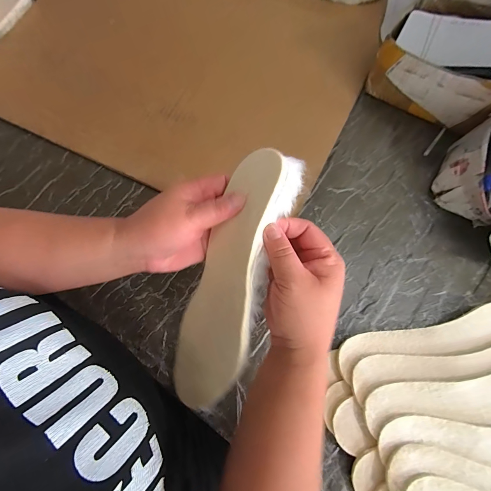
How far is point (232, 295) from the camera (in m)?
0.29
